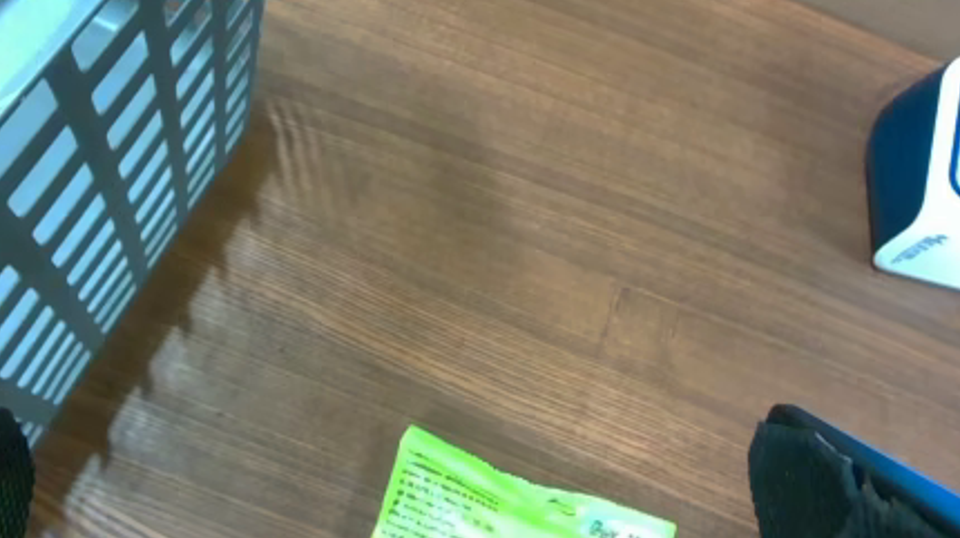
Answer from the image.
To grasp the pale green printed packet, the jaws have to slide right.
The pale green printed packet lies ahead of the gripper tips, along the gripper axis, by 16.6 centimetres.
